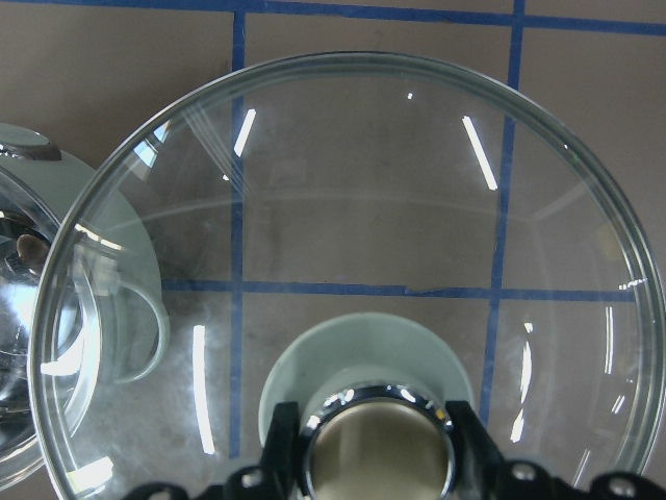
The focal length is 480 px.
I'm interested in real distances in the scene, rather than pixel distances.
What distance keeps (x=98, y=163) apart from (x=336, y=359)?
34.9 cm

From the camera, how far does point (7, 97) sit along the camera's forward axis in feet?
1.310

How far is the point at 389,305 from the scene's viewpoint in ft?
1.445

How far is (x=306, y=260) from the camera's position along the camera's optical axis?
0.430m

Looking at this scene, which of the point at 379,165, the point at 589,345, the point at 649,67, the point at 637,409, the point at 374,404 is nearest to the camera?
the point at 374,404

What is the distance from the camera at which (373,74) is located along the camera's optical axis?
175 mm

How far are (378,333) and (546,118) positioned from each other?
0.102 metres

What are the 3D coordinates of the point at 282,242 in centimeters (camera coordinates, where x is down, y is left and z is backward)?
(-0.4, 5.0, -42.4)

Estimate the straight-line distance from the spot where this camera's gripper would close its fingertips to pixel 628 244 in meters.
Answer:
0.118

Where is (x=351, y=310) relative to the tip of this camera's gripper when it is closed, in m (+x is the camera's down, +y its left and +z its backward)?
(-0.002, 0.000, -0.273)

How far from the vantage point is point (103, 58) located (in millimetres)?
398

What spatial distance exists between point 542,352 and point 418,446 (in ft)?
1.028

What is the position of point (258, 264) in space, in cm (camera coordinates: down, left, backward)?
(1.5, 7.1, -42.1)

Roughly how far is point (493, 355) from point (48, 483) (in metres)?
0.442

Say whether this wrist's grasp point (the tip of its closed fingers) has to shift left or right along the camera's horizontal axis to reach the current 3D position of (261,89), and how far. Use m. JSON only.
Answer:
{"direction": "left", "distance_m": 0.040}

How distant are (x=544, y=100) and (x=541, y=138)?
0.275 meters

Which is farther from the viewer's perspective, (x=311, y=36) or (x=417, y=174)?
(x=311, y=36)

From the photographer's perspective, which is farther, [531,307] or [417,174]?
[531,307]

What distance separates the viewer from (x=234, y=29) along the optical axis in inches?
15.70

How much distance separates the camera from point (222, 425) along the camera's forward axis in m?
0.404

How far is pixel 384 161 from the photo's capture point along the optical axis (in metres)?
0.363

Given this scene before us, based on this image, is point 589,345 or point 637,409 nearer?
point 637,409

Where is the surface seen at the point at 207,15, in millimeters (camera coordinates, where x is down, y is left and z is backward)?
(-191, 109, -396)

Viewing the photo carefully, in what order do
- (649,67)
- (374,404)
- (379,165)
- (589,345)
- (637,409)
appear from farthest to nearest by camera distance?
(649,67) > (589,345) > (379,165) > (637,409) > (374,404)

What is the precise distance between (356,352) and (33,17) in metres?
0.415

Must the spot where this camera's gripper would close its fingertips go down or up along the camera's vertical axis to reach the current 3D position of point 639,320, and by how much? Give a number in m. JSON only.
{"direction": "up", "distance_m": 0.032}

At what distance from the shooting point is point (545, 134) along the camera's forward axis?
0.585 feet
